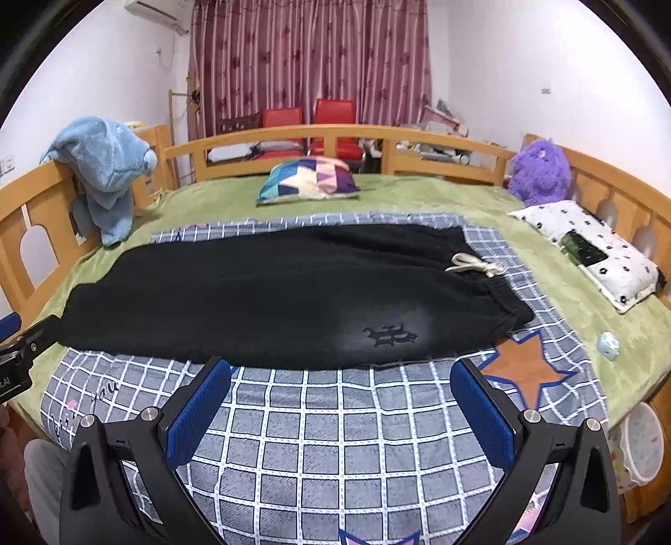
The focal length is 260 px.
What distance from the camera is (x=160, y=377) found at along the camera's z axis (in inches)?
11.19

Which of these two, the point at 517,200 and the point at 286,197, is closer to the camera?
the point at 286,197

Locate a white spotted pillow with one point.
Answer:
(616,268)

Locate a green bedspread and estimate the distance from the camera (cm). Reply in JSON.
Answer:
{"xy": [420, 197], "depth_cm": 95.1}

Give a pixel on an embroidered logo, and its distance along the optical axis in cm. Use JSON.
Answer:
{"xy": [390, 336], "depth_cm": 35.8}

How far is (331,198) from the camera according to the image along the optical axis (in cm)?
87.8

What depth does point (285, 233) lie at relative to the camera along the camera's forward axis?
60.2 cm

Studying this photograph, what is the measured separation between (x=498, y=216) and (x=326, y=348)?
0.905m

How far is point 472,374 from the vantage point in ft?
0.312

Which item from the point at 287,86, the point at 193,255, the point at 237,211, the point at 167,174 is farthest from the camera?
the point at 287,86

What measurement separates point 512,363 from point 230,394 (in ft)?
1.302

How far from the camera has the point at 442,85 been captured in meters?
1.897

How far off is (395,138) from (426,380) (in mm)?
1100

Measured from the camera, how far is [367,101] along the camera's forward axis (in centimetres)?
200.5

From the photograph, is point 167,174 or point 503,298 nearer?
point 503,298

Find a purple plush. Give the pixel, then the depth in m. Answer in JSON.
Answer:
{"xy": [539, 172], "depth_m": 0.873}

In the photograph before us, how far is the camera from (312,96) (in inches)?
74.92

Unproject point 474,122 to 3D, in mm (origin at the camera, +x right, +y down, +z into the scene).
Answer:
(1111, -1356, 1645)

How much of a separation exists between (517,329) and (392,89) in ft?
8.279

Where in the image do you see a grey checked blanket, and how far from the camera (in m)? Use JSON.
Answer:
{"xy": [336, 440], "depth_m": 0.244}

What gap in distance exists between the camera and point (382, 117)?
6.963 ft

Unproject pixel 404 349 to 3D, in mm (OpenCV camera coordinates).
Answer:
(86, 88, 338)
